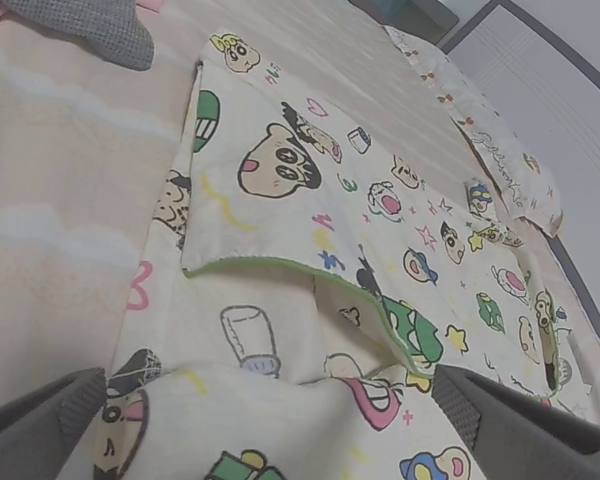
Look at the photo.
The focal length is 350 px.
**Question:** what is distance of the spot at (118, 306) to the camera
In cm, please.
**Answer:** 11.0 centimeters

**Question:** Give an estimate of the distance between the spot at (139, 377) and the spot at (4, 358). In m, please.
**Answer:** 0.041 meters

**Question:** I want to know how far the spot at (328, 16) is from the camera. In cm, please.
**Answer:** 65.0 centimeters

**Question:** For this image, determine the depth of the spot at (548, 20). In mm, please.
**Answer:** 992 millimeters

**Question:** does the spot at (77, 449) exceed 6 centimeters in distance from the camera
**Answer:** yes

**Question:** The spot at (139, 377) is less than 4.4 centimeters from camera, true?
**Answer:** no

